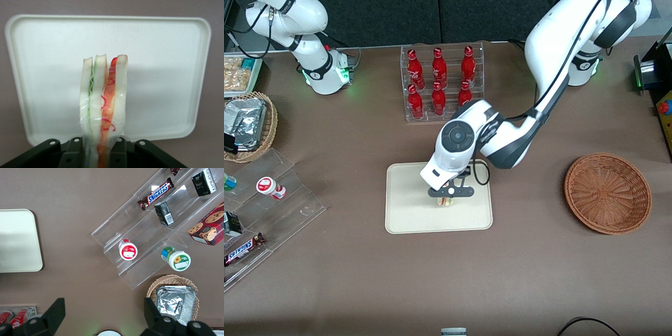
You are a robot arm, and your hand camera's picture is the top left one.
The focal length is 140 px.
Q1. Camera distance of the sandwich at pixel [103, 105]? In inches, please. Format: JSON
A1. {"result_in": 4.5}

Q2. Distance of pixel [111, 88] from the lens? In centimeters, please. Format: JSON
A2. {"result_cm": 12.2}

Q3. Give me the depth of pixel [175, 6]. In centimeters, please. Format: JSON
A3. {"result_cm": 25.8}

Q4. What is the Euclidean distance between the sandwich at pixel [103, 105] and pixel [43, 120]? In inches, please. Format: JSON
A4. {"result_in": 8.9}

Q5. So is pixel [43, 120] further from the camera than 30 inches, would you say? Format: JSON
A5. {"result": false}

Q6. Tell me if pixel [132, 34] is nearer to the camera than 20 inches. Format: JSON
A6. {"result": true}

